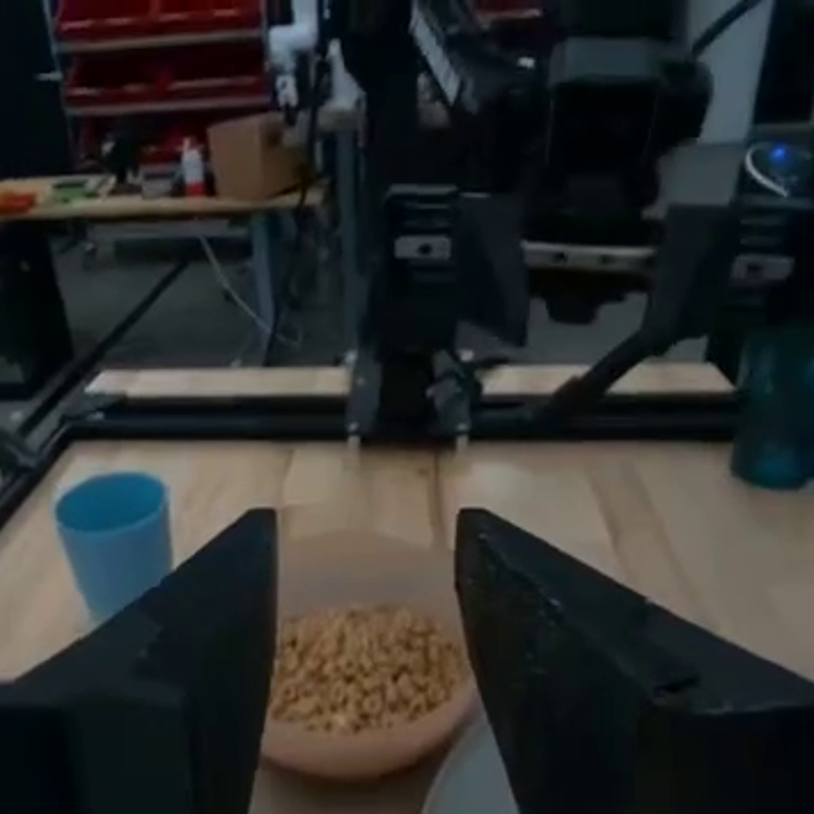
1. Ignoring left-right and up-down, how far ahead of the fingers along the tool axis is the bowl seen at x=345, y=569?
The approach-axis offset between the TCP and the bowl seen at x=345, y=569 is 354 mm.
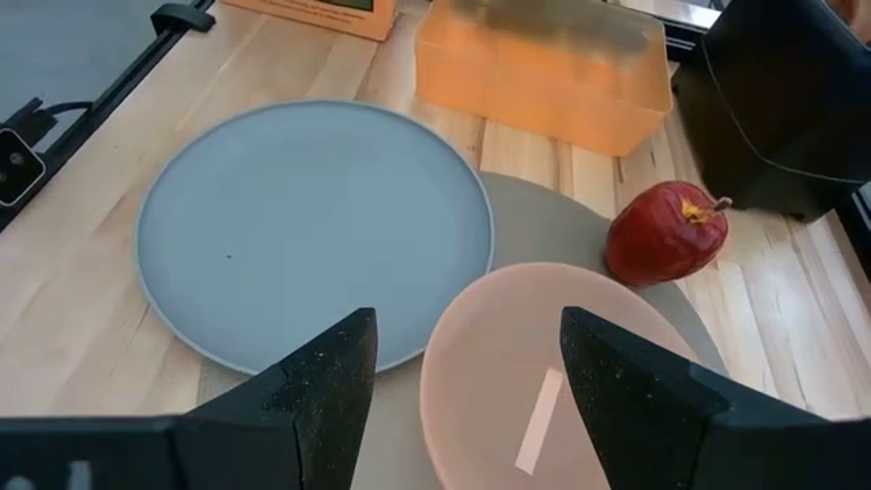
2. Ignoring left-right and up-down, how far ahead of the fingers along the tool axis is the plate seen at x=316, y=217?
The approach-axis offset between the TCP and the plate seen at x=316, y=217 is 243 mm.
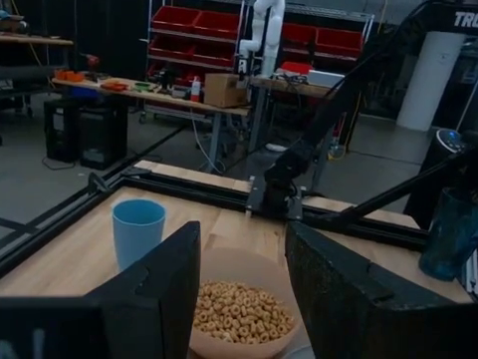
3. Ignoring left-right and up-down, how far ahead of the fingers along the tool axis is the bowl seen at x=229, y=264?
The approach-axis offset between the TCP and the bowl seen at x=229, y=264 is 311 mm.
